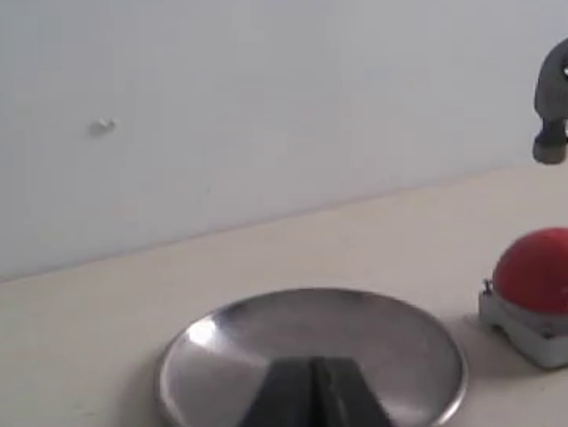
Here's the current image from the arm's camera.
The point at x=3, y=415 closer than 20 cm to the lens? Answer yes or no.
no

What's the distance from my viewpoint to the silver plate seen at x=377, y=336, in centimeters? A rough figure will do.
56 cm

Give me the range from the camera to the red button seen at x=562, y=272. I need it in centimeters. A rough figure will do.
51 cm

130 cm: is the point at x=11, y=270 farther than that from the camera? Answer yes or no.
no

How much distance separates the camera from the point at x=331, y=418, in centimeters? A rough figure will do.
10 cm

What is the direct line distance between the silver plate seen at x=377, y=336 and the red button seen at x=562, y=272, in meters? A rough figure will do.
0.14 m

